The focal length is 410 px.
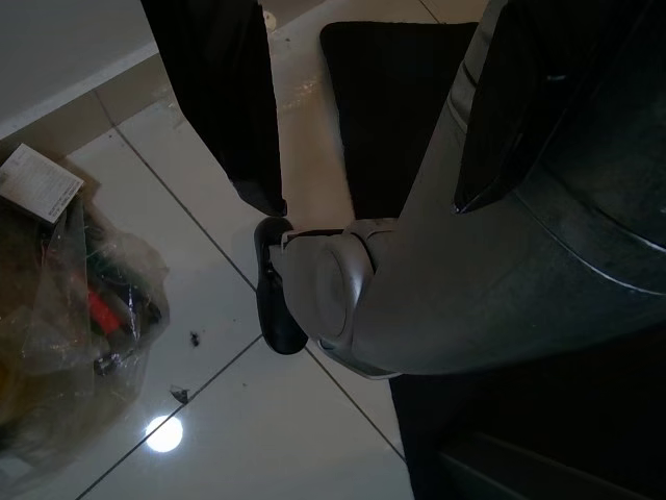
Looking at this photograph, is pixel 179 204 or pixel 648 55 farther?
pixel 179 204

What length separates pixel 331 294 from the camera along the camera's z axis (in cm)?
27.1

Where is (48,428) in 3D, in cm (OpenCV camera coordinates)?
(-30.7, 18.5, 43.7)

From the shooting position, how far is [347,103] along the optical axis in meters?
0.66

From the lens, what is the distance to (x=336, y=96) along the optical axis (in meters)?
0.66

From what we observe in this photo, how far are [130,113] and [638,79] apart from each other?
593mm

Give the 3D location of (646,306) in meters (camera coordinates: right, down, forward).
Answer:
(0.093, 0.014, 0.118)

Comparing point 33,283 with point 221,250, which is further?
point 221,250

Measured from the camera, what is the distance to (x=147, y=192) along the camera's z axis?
54.9cm

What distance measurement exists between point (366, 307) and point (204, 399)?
0.38m

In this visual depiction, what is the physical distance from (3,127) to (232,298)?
1.042 feet

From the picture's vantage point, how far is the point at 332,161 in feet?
2.12

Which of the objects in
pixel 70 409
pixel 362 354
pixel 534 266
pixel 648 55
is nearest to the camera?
pixel 648 55

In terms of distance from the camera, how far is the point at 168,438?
512 millimetres

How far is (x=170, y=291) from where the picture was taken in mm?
537

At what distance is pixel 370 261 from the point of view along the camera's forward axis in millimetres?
248

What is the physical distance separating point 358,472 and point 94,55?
62.0 cm

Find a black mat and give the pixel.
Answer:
(385, 116)
